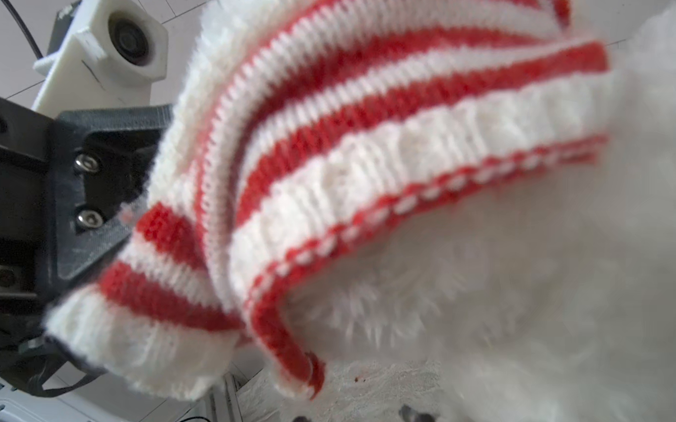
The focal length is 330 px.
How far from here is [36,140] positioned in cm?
13.0

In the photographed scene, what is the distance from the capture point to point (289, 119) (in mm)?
52

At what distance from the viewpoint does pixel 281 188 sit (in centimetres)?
5.0

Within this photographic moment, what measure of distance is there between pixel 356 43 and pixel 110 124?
0.380ft

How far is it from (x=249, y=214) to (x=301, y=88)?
0.064 ft

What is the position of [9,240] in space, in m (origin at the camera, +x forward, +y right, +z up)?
(0.116, -0.109, -0.010)

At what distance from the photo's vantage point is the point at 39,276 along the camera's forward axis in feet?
0.39

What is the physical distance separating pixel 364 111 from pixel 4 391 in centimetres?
48.6

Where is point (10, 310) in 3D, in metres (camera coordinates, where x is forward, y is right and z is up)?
(0.117, -0.111, -0.032)

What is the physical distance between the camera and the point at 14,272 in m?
0.12

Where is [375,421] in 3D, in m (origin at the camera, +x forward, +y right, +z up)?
(0.398, 0.048, -0.251)

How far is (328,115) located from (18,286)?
13.1cm

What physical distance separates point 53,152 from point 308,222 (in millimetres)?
133

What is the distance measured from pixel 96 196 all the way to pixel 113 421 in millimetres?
334

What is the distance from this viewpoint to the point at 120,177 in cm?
13.4

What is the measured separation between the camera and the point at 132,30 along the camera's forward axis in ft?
0.59

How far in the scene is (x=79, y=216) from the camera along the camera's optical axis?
11.8 centimetres

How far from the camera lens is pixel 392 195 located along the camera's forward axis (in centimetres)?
4.5
